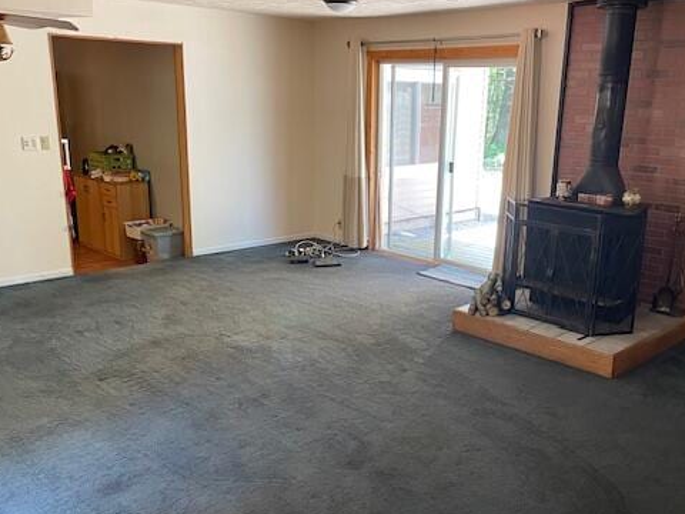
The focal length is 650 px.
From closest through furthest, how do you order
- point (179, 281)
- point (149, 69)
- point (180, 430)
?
point (180, 430)
point (179, 281)
point (149, 69)

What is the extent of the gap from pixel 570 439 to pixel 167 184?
507 centimetres

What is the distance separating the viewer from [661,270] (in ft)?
15.5

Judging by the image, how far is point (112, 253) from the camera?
23.8 feet

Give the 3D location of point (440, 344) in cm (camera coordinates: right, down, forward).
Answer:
(66, 59, 437)

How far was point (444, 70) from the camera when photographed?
614cm

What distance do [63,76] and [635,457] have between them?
7590 mm

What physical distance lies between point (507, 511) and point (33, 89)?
4.91 meters

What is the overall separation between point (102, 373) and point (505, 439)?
2350 mm

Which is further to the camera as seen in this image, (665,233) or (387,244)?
(387,244)

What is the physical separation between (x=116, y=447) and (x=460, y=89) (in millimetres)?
4478

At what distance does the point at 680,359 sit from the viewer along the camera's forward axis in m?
4.13

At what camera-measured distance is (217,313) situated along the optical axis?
500cm

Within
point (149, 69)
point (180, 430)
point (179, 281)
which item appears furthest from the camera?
point (149, 69)

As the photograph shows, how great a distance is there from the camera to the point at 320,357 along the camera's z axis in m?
4.13

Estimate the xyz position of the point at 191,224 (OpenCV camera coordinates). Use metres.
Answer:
(-1.51, -0.32, 6.67)

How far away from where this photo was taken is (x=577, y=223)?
13.8 feet

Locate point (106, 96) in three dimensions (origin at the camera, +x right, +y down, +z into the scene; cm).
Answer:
(-266, -181, 758)

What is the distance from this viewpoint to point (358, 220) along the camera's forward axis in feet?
22.9

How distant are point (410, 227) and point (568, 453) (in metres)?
4.15

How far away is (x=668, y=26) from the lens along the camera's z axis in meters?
4.48

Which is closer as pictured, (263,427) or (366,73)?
(263,427)

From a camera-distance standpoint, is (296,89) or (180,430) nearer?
(180,430)
